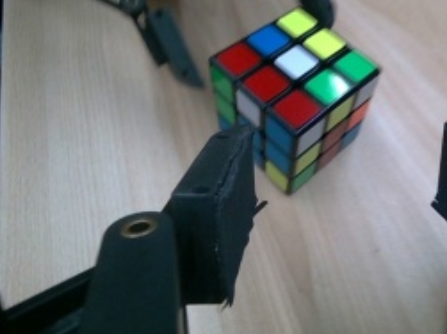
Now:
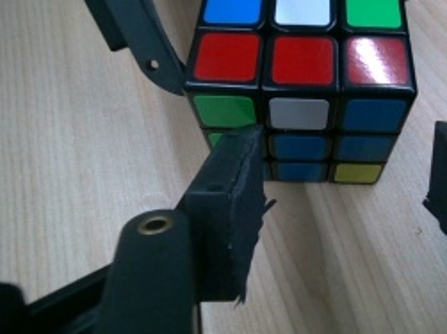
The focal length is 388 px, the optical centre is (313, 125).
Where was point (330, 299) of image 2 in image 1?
[313, 295]
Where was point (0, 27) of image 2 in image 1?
[67, 82]
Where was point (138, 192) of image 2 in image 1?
hidden
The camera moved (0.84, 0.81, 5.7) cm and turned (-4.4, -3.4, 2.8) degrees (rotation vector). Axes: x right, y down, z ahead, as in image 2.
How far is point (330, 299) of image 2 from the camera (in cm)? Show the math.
Match in image 1: (313, 295)
Lens distortion: small
Corrected for the turn = (313, 295) rotated by (4.4, 3.4, -2.8) degrees = (343, 260)
Parallax in y = 260 - 299 = -39 px
Pixels from centre = 260 - 125 = 135 px
Depth = (focal length * move down - pixels from centre * move ahead) / parallax = (388 * 0.81 - 135 * 5.7) / (-39) = (314.28 - 769.5) / (-39) = -455.22 / (-39) = 11.7 cm
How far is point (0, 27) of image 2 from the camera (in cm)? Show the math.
Match in image 1: (67, 82)
Lens distortion: small
Corrected for the turn = (67, 82) rotated by (4.4, 3.4, -2.8) degrees = (93, 65)
Parallax in x = 93 - 0 = 93 px
Pixels from centre = 93 - 313 = -220 px
Depth = (focal length * move right - pixels from centre * move ahead) / parallax = (388 * 0.84 - (-220) * 5.7) / 93 = (325.92 - (-1254)) / 93 = 1579.92 / 93 = 17.0 cm
